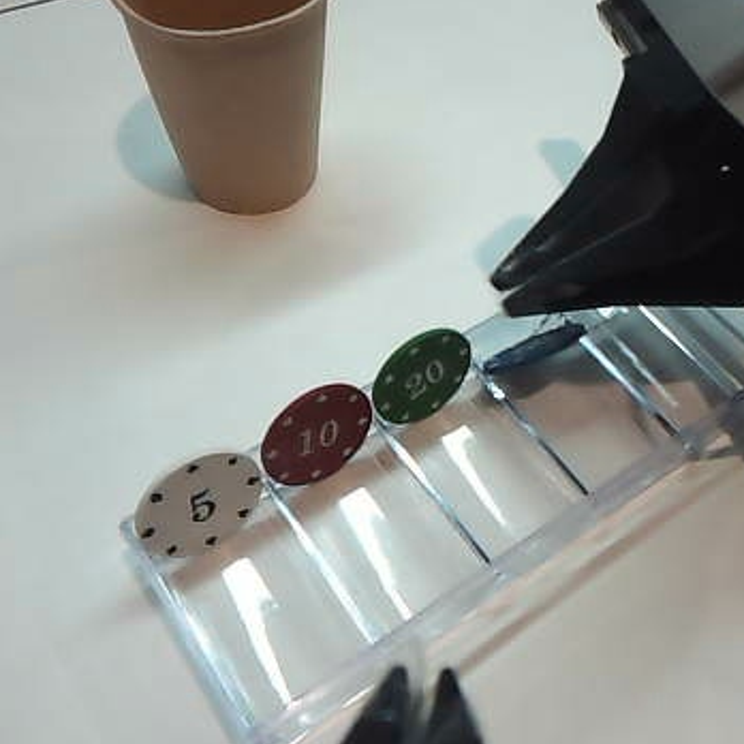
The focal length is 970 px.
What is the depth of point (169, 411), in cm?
33.1
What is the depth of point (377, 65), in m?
0.455
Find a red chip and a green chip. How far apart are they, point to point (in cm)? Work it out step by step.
Red chip: at (319, 428), depth: about 30.0 cm
Green chip: at (420, 379), depth: about 31.8 cm
Offset in the image plane: about 3.2 cm
Depth offset = 31.8 - 30.0 = 1.8 cm
Straight-line distance = sqrt(offset in the image plane^2 + depth offset^2) = sqrt(3.2^2 + 1.8^2) = 3.7 cm
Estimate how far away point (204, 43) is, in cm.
31.3
